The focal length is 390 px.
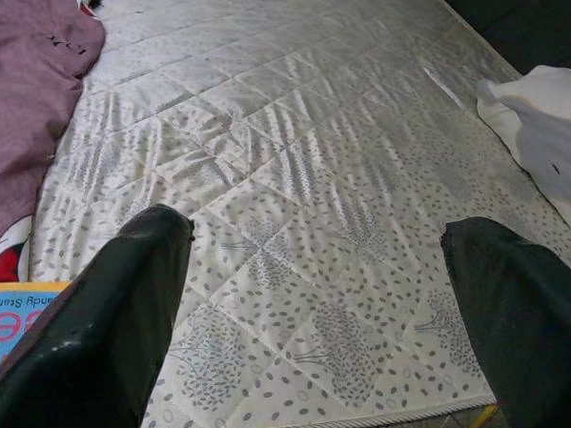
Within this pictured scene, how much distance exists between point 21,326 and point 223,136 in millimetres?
376

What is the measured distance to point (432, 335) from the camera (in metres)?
0.468

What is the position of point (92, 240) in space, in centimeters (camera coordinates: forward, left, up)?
(45.1, 22.5, -3.1)

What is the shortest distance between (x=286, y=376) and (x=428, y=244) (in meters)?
0.296

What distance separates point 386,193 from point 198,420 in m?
0.423

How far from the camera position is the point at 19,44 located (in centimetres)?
61.7

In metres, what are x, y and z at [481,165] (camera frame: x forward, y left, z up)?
(0.755, -0.387, 0.096)

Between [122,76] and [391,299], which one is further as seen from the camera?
[122,76]

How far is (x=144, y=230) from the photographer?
7.8 cm

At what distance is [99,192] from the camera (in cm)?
49.6

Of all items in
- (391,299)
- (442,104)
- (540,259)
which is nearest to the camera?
(540,259)

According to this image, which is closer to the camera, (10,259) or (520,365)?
(520,365)

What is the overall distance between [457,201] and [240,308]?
1.404 feet

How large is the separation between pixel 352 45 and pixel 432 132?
1.115 ft

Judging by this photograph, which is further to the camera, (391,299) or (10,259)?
(391,299)

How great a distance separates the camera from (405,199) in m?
0.622

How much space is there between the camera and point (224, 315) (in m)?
0.427

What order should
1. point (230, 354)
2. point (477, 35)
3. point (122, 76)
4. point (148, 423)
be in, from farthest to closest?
1. point (477, 35)
2. point (122, 76)
3. point (230, 354)
4. point (148, 423)

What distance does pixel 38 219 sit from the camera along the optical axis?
0.452m

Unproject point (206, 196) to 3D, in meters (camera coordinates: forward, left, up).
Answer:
(0.532, 0.109, 0.024)

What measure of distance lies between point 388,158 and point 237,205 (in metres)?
0.305

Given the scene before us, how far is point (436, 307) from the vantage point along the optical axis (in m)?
0.496

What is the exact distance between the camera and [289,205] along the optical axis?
1.820ft
